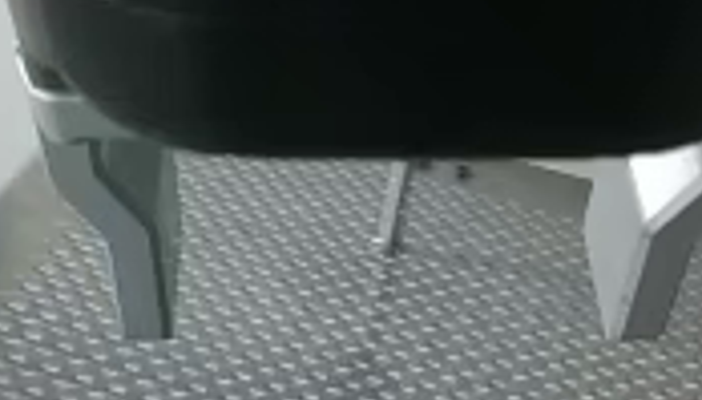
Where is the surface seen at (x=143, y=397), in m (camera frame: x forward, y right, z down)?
(0.663, -0.114, 0.108)

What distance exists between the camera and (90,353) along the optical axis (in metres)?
0.686

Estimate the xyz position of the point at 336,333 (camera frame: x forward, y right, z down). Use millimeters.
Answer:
(737, -9, 81)

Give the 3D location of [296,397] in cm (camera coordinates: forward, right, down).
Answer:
(68.3, -3.1, 11.1)

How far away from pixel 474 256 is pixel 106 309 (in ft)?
0.835

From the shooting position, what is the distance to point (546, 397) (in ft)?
2.362

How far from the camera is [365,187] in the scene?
87.9 cm

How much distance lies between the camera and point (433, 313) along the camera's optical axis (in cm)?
77.1

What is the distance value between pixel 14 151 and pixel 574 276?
1085 millimetres

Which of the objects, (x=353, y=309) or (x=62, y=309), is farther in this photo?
(x=353, y=309)

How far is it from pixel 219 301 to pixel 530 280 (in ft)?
0.698

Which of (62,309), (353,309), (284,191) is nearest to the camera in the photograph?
(62,309)

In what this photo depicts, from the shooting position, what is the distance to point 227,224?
0.812 meters

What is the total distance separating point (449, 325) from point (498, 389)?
6.0 centimetres

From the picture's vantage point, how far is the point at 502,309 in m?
0.786

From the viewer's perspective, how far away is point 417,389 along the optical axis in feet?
2.320

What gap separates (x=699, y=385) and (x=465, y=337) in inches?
5.68

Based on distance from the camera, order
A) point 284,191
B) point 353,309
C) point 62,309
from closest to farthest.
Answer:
point 62,309 < point 353,309 < point 284,191

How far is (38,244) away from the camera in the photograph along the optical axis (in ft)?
2.495

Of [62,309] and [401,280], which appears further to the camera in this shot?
[401,280]

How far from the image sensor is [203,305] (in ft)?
2.420

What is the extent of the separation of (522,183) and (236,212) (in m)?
0.226
